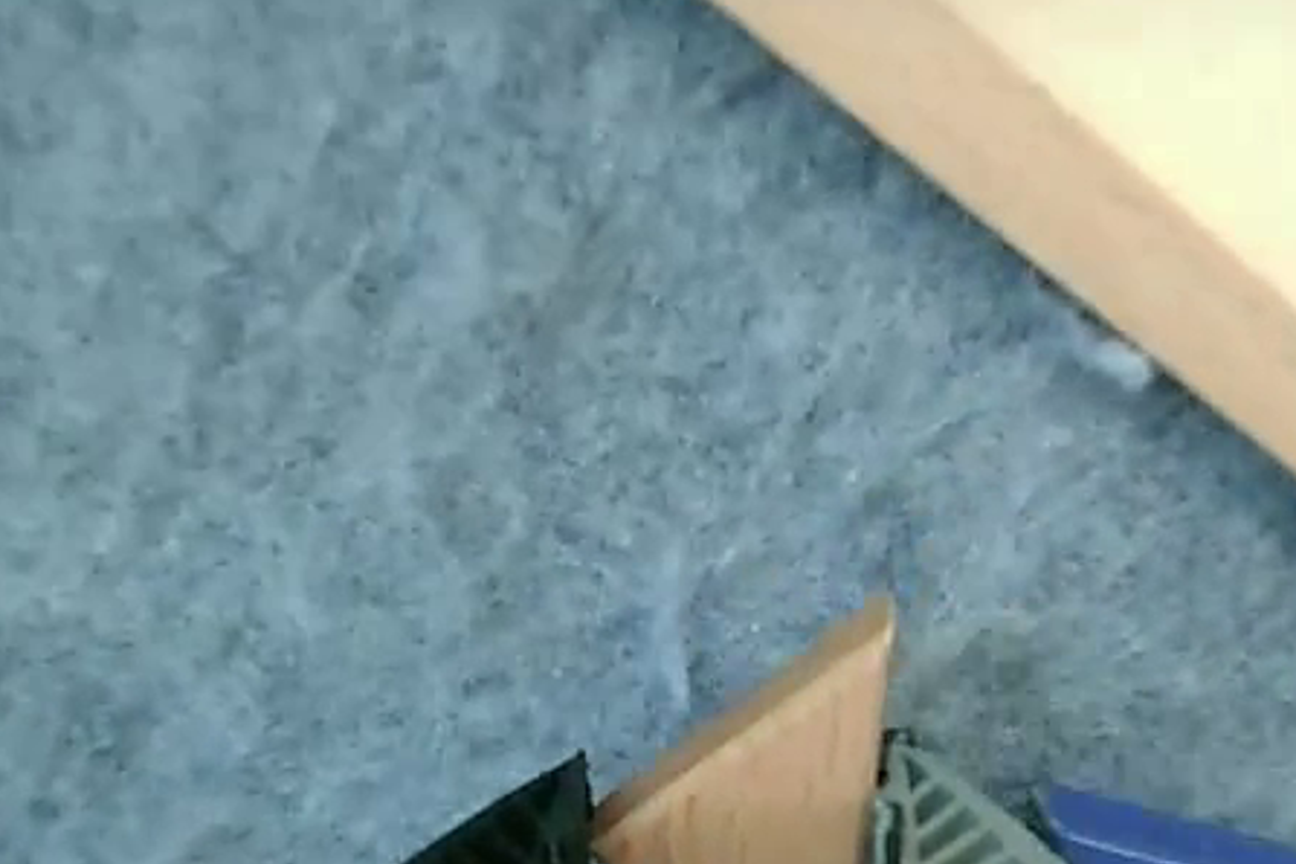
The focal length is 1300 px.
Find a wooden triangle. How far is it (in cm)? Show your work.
Position in the image: (740, 839)
Endpoints: (603, 801), (868, 833)
Size in pixels = sqrt((868 - 603)^2 + (833 - 801)^2) = 267 px
Real size: about 2.5 cm
Distance from the camera = focal length * real size / size in pixels = 1300 * 2.5 / 267 = 12.2 cm
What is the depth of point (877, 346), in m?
0.116
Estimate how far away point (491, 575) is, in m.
0.125
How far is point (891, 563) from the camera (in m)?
0.125
